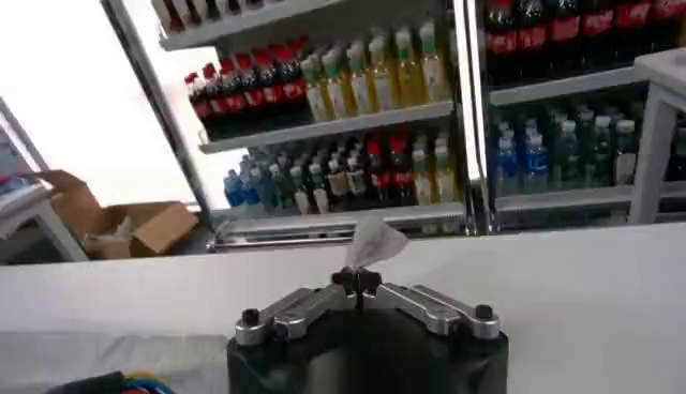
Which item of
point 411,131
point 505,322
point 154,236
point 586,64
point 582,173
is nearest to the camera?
point 505,322

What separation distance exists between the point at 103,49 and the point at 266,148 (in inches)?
50.22

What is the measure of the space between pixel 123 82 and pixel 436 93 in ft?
6.185

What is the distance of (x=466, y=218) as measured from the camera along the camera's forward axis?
3.587ft

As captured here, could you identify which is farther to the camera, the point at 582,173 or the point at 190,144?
the point at 190,144

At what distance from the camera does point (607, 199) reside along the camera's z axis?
3.205 ft

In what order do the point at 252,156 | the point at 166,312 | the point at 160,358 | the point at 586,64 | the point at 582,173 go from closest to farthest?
1. the point at 160,358
2. the point at 166,312
3. the point at 586,64
4. the point at 582,173
5. the point at 252,156

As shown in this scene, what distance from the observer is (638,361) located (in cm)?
22.2

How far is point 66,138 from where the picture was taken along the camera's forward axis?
7.767ft

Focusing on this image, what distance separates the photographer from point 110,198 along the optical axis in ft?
8.371

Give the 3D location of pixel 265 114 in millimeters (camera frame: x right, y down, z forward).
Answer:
(-280, -308, 1215)

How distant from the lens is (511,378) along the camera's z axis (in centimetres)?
23.1

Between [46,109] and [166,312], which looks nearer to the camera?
[166,312]

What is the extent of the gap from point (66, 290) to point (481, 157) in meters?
0.932

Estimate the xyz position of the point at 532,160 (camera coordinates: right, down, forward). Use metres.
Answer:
(0.536, -0.127, 1.023)

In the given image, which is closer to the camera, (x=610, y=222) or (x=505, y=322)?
(x=505, y=322)

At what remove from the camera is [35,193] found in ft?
3.573

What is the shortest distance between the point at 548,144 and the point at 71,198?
2735mm

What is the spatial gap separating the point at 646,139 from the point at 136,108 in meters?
2.364

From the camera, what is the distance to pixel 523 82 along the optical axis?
37.15 inches

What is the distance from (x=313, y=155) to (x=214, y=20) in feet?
1.803

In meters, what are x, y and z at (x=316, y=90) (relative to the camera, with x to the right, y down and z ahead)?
(-0.095, -0.354, 1.108)

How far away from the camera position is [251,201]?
136.8cm
